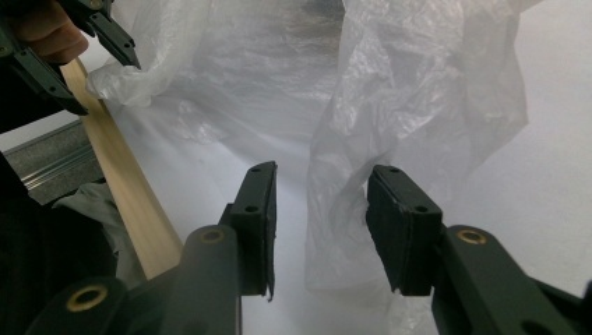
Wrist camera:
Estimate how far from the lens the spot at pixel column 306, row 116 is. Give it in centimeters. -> 23.8 centimeters
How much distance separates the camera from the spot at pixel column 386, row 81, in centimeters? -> 9.3 centimeters
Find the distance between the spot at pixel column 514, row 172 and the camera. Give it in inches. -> 7.5 inches
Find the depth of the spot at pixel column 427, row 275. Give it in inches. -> 2.9 inches
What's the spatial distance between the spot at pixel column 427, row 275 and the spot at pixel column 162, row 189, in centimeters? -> 18.6 centimeters
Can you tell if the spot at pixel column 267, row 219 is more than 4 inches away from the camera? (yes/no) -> no
